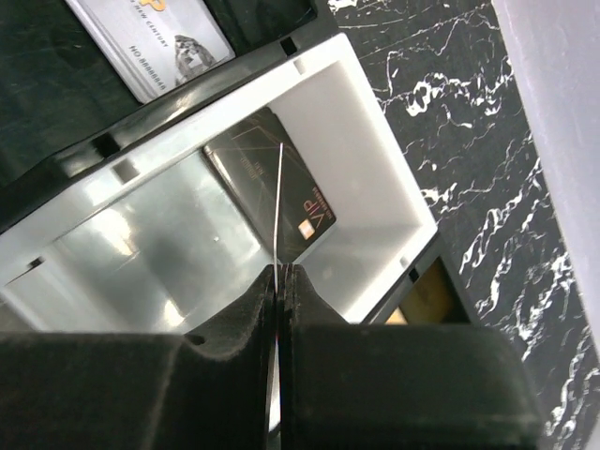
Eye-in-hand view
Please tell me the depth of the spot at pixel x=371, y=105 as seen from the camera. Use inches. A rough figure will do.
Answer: roughly 7 inches
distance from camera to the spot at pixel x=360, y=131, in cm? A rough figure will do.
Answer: roughly 19 centimetres
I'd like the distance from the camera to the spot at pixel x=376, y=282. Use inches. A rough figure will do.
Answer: roughly 7 inches
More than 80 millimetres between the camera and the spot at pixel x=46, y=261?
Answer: yep
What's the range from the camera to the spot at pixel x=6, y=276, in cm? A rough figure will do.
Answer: roughly 14 centimetres
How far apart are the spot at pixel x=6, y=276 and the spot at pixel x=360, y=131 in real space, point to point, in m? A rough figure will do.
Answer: roughly 0.17 metres
